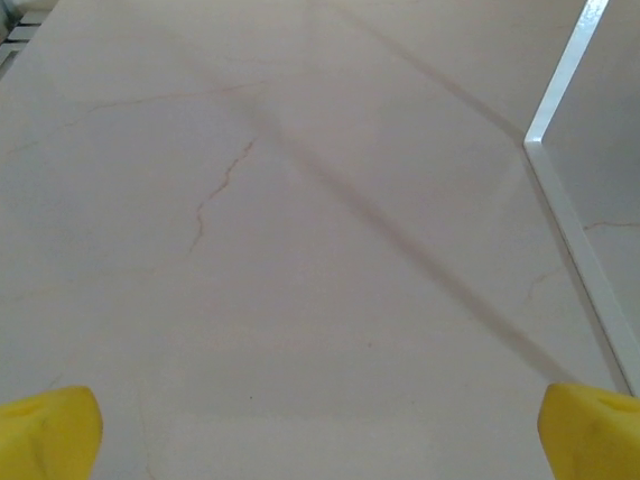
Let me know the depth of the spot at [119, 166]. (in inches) About 11.1 inches from the camera.
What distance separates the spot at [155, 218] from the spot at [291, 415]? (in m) Straight line: 0.139 meters.
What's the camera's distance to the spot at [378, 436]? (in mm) About 187 millimeters from the camera.
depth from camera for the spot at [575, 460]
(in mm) That's 83 millimeters.
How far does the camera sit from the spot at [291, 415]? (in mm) Approximately 192 millimeters.
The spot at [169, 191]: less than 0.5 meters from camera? Yes.
